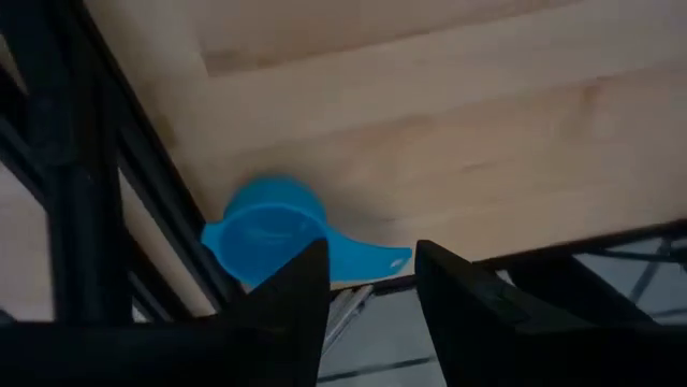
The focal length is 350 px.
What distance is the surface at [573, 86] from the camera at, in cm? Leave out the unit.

21.4

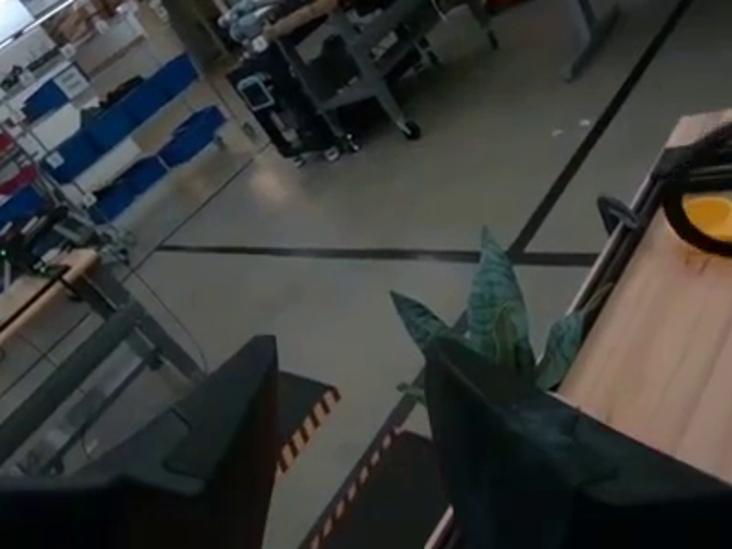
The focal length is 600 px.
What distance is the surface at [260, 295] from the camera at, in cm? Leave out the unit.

327.0

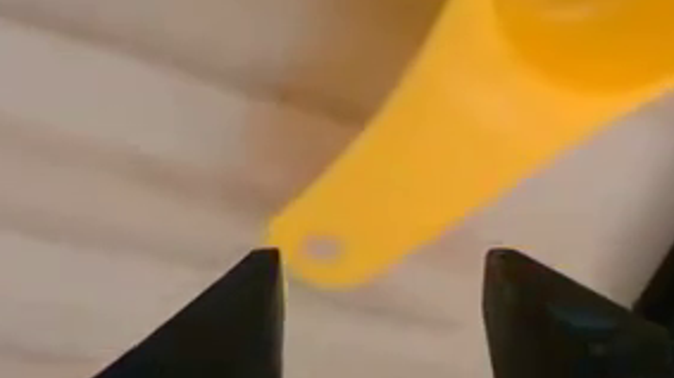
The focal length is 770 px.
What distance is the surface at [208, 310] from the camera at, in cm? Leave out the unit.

8.4

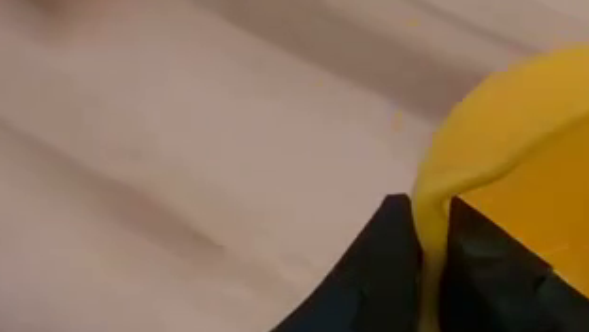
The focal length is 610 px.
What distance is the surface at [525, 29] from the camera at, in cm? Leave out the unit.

27.8

